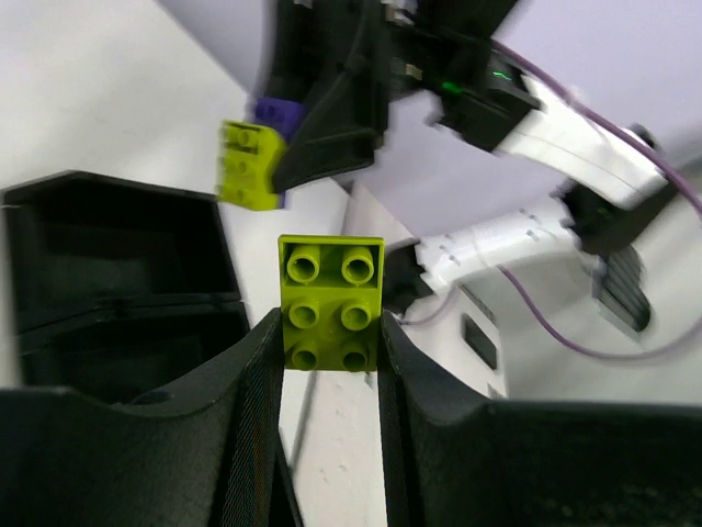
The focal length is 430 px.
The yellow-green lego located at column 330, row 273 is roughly 31 mm across.
